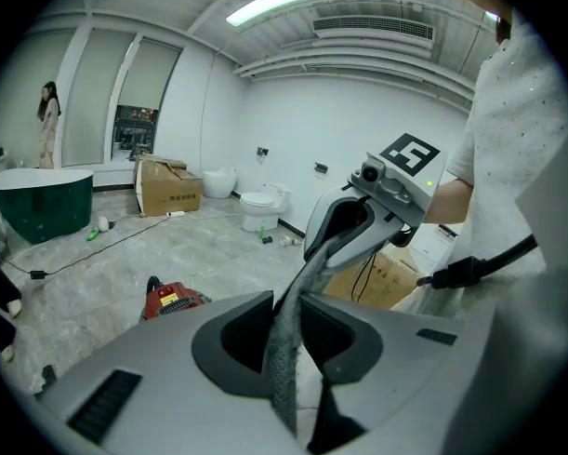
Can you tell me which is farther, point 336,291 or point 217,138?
point 217,138

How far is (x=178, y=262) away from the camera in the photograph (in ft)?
3.24

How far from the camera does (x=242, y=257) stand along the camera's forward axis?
137.2 cm

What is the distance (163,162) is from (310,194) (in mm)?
1935

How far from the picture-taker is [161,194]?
4.255ft

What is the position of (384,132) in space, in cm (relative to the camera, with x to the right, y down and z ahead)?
(122.5, -114.9, 129.4)

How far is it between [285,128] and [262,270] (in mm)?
2128

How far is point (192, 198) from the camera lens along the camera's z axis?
5.551 feet

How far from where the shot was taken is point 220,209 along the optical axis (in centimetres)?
212.7

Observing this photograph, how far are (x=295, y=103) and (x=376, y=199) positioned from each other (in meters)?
2.56

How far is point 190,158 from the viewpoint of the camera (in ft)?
7.38

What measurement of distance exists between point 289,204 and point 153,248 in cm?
183.6

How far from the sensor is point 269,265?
4.592ft

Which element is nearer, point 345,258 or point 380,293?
point 345,258

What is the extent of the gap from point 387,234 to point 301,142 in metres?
2.20

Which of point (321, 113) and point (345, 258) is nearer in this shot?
point (345, 258)

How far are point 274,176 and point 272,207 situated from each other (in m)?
0.73

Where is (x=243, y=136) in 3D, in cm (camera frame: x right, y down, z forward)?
(-83.5, -186.0, 250.4)

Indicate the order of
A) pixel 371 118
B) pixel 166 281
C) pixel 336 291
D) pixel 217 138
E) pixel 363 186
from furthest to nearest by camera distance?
pixel 217 138 → pixel 371 118 → pixel 336 291 → pixel 166 281 → pixel 363 186

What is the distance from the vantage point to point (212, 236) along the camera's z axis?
1477mm

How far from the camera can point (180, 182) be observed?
4.758ft

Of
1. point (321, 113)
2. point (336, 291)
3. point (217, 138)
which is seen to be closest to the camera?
point (336, 291)

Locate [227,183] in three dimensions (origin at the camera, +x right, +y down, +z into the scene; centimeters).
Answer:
(-106.9, -82.2, 247.5)
